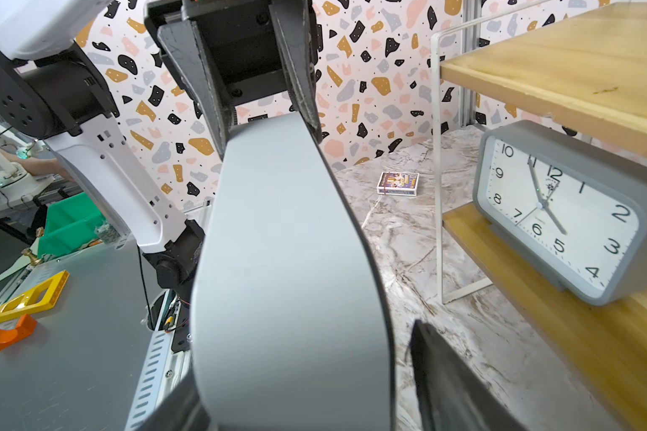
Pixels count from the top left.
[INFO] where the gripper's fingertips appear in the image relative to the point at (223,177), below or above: below
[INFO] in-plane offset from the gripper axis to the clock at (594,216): 203 millimeters right, 35 millimeters down
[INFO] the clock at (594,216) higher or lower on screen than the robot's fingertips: higher
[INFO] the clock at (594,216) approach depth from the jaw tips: 121 millimeters
